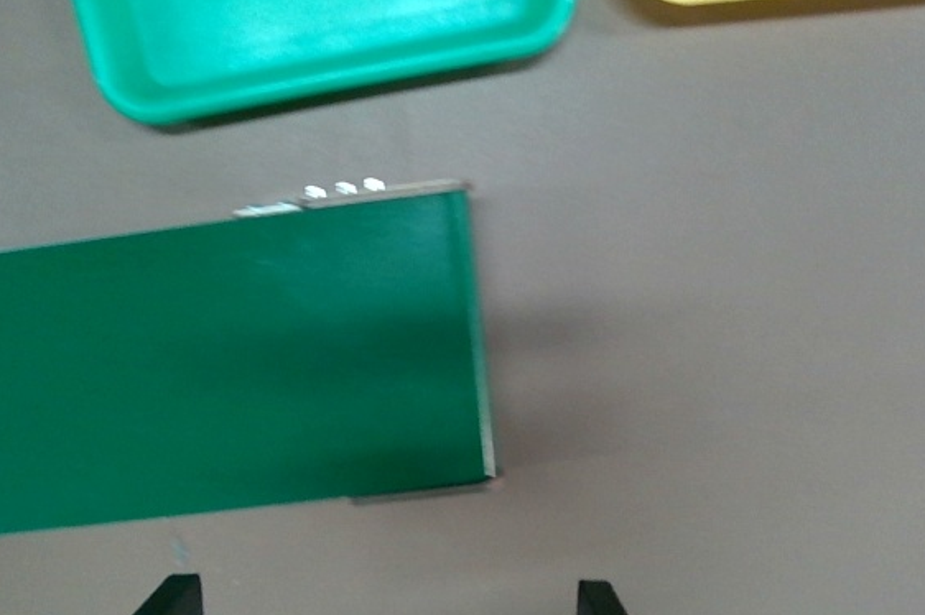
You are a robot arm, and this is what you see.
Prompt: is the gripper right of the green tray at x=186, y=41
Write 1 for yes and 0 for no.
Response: 1

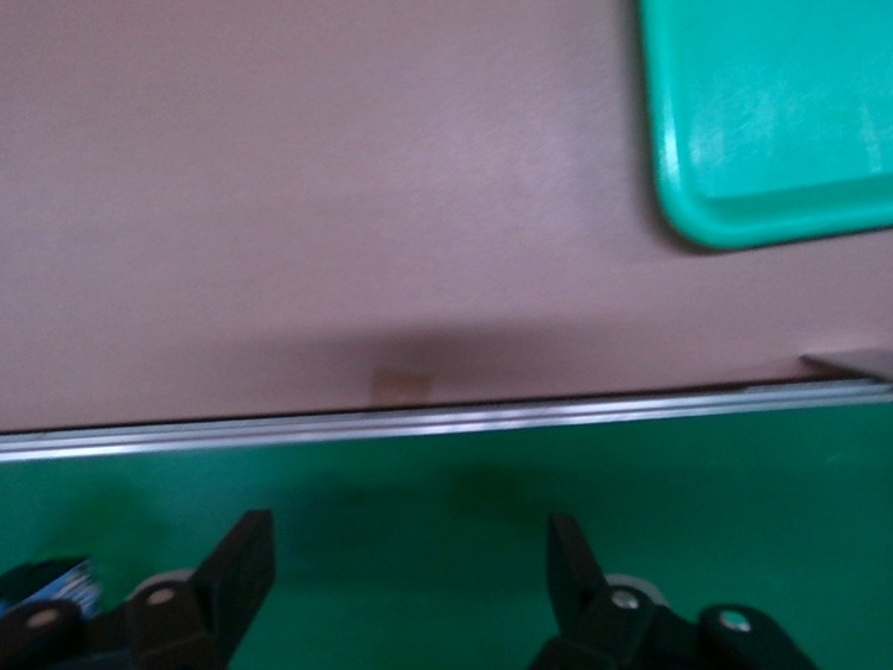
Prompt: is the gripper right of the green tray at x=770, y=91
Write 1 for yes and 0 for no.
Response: 0

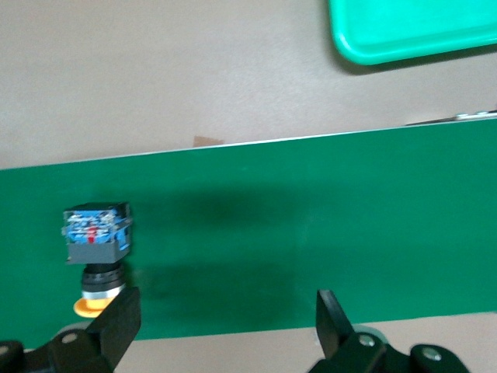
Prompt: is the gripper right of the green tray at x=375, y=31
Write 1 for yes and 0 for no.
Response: 0

